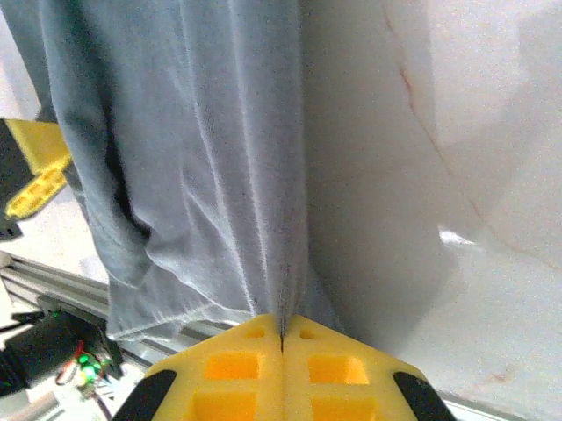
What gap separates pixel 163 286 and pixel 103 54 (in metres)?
0.141

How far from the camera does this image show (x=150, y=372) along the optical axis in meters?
0.063

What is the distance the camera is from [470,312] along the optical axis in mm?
118

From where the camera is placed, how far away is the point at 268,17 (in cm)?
10.4

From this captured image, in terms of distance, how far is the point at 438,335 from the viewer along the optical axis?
129 millimetres

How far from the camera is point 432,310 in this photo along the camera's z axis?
0.415ft

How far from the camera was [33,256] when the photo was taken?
1.445ft

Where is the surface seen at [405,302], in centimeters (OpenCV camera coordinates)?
(4.9, 3.5, 13.2)

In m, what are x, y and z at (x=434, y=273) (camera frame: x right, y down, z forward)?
(0.055, 0.022, 0.121)

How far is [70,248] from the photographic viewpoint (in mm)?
343

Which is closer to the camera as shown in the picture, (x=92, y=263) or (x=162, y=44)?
(x=162, y=44)

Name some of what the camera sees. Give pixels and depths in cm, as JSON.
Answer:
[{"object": "shirt", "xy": [193, 158], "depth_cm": 17.1}]

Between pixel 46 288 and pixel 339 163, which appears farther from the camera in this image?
pixel 46 288

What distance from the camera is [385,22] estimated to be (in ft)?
0.340

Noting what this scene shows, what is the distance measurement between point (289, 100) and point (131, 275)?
0.577 ft

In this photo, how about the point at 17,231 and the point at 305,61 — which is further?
the point at 17,231

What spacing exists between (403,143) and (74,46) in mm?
173

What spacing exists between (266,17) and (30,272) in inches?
21.17
